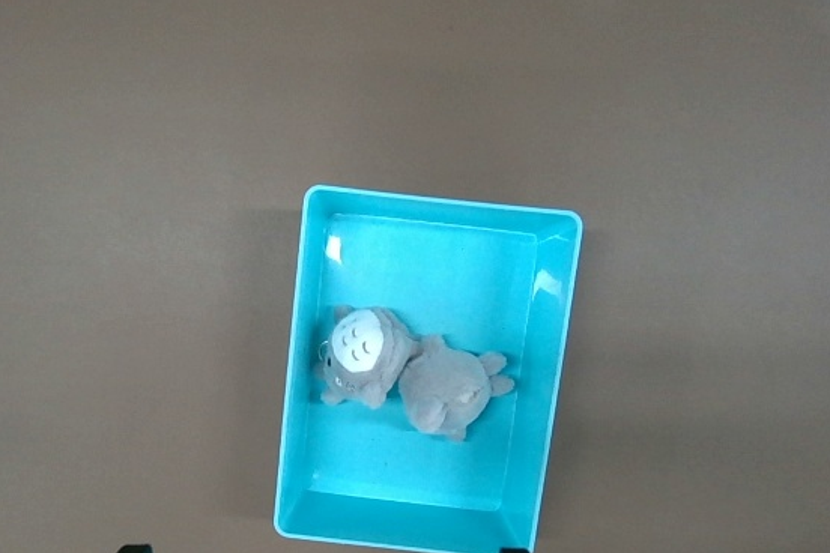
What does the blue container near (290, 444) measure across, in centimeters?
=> Best guess: 25 cm.
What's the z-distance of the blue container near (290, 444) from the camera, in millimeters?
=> Estimated at 560 mm.
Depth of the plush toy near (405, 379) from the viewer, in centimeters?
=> 57 cm from the camera.
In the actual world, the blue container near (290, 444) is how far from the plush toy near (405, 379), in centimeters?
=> Approximately 13 cm.
